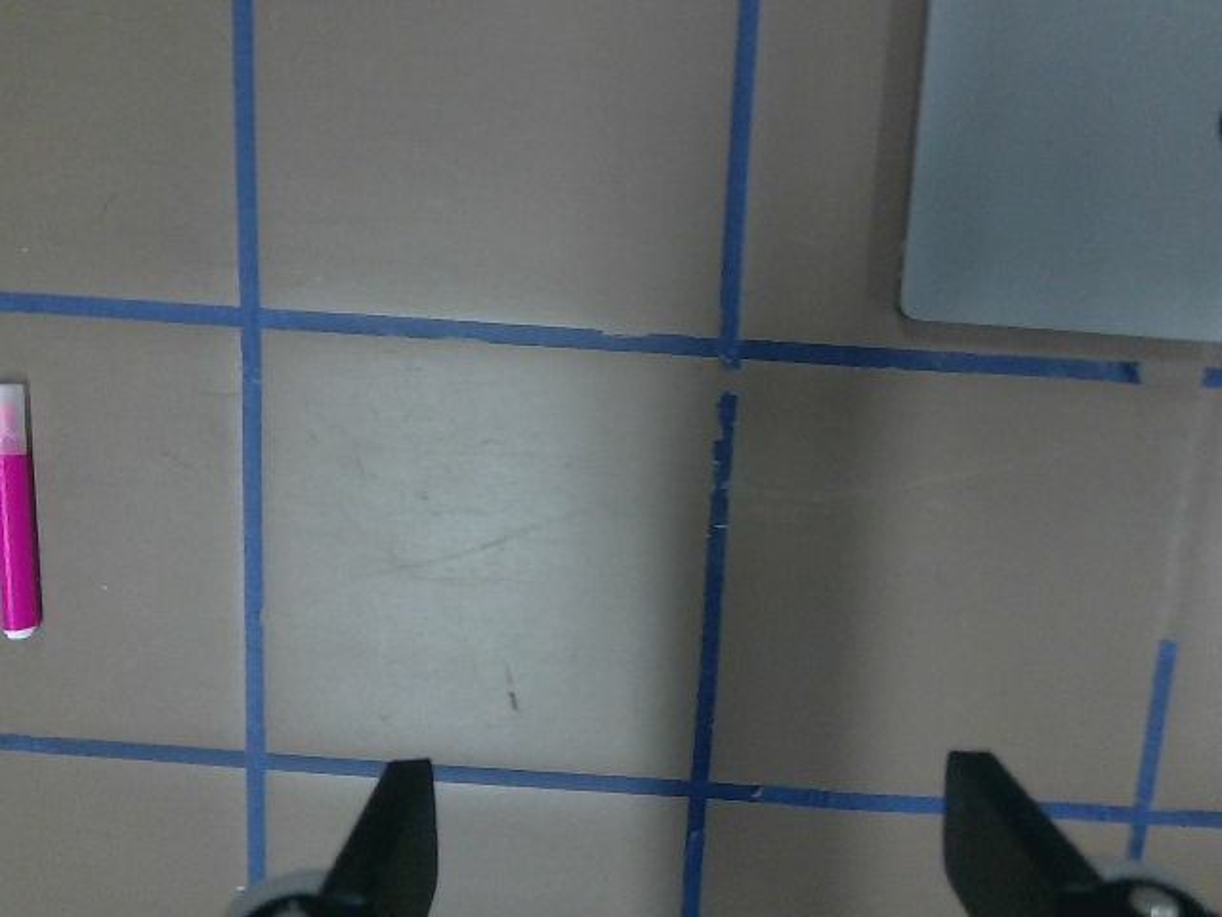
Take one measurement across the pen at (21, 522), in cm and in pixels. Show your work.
Real size ≈ 13.5 cm
Endpoints: (21, 383), (21, 639)
Size in the image = 639 - 383 = 256 px
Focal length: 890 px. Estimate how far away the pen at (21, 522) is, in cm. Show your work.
Distance = focal length * real size / size in the image = 890 * 13.5 / 256 = 46.9 cm
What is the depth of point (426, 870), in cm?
14.1
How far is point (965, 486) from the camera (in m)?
0.455
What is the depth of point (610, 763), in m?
0.485
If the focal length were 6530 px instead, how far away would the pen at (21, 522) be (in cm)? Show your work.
Distance = focal length * real size / size in the image = 6530 * 13.5 / 256 = 344.4 cm
